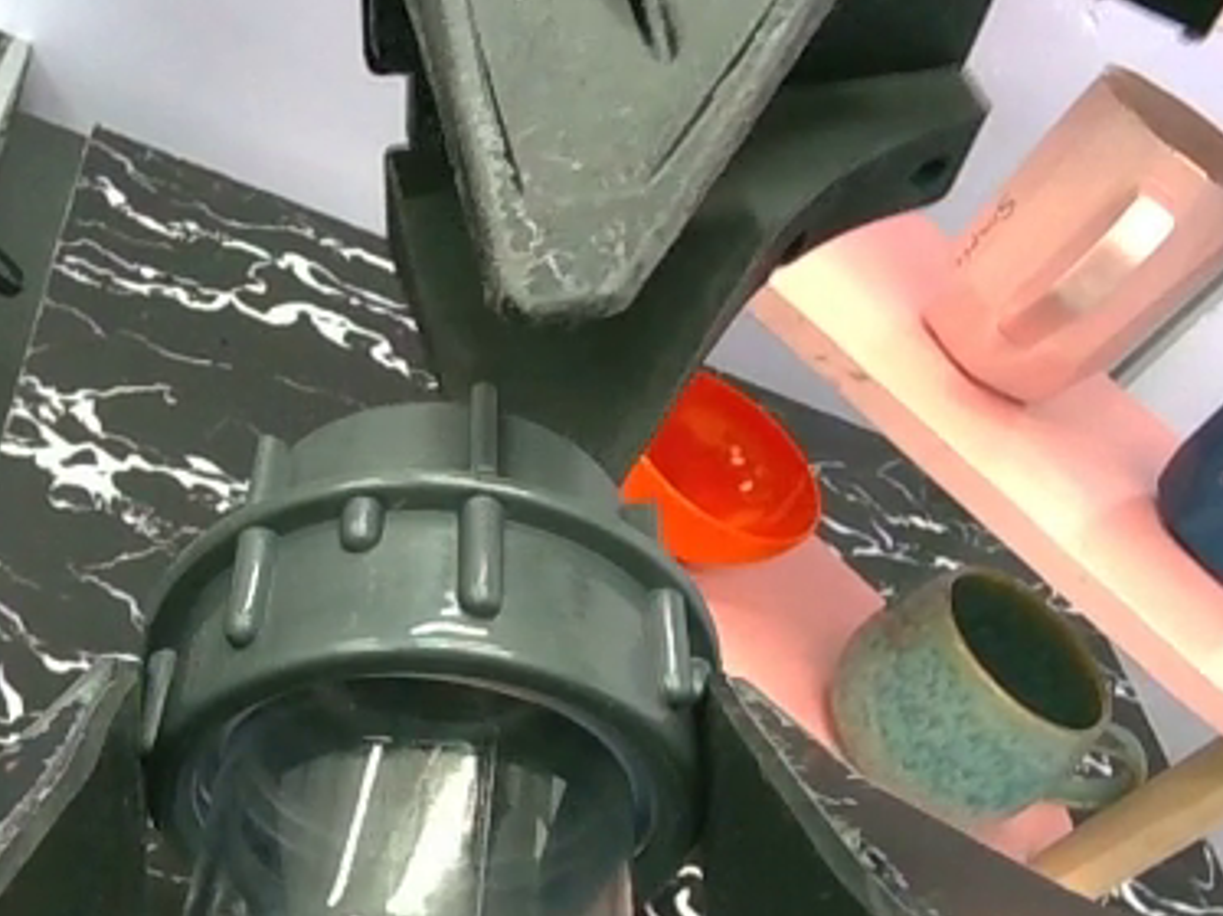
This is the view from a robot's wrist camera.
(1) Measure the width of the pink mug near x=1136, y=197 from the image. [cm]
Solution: Approx. 7.3 cm.
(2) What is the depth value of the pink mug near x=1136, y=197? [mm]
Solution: Approx. 429 mm.
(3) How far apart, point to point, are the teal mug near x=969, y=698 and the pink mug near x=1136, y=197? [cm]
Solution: Approx. 20.7 cm.
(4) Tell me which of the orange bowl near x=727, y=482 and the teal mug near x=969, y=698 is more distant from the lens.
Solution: The orange bowl.
